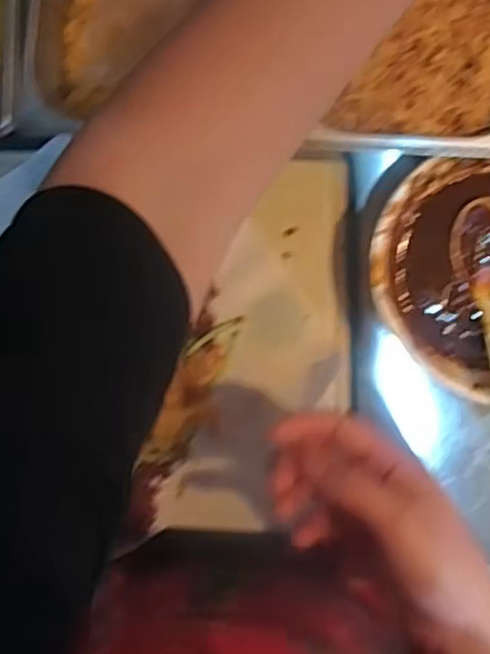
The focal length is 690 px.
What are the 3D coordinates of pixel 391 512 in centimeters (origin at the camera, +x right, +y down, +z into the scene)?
(7.3, 8.8, 36.1)

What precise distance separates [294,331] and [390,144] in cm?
16.1

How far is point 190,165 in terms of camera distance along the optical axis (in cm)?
25.2

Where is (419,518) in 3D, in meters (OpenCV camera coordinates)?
(0.086, 0.091, 0.360)

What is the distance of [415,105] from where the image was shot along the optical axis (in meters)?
0.43

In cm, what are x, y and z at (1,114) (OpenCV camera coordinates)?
(-16.9, -14.8, 45.6)

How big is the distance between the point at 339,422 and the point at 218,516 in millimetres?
185

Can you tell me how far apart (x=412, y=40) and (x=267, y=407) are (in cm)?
28.6

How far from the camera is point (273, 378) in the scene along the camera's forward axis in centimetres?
53.2

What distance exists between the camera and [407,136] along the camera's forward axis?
0.44 metres

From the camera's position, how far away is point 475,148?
1.407ft

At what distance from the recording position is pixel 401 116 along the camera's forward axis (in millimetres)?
429

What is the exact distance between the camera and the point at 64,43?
47.5cm

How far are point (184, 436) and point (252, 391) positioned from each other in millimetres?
60

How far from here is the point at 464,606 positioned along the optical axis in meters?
0.37

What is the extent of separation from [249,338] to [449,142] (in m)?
0.21

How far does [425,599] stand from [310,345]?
0.666 ft

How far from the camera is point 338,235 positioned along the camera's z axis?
51.8 cm
